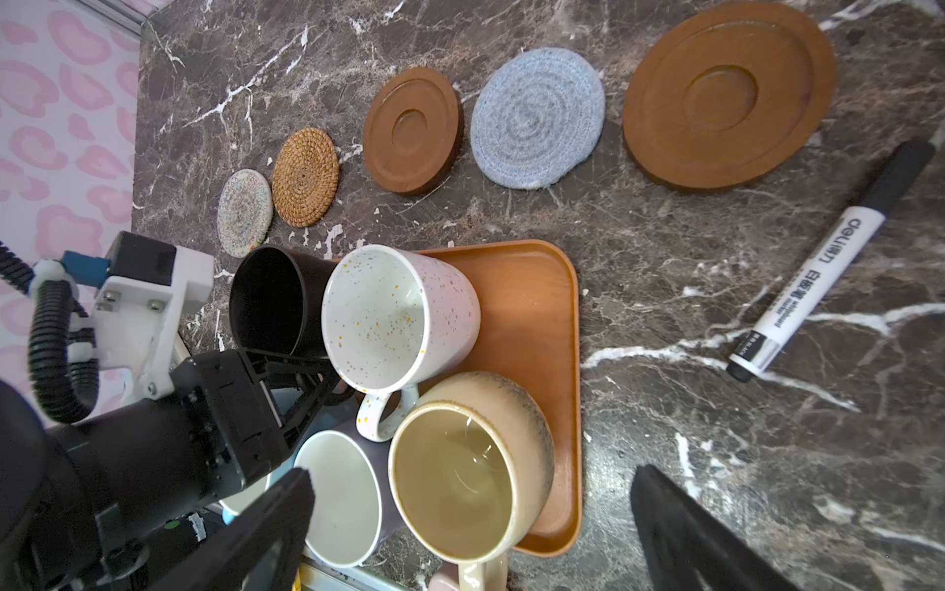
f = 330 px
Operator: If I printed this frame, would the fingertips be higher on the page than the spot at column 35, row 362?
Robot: no
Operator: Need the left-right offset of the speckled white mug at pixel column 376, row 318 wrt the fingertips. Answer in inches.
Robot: 3.1 inches left
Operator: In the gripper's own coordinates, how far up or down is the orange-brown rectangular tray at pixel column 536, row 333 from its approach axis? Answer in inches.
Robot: 2.1 inches down
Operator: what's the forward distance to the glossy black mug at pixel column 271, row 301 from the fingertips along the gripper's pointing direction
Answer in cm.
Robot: 19.5 centimeters
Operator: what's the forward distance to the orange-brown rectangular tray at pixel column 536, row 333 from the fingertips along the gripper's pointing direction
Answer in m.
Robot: 0.160 meters
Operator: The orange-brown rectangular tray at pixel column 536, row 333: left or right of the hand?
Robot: right
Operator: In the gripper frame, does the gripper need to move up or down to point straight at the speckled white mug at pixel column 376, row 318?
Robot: down
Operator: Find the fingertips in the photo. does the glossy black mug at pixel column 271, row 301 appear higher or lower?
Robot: higher
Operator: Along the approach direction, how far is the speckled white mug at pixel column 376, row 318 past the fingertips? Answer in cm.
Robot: 17.6 centimeters
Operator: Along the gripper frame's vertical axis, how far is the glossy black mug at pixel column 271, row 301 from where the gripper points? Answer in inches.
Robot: 1.8 inches down
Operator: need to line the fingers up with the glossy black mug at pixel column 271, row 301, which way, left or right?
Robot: left
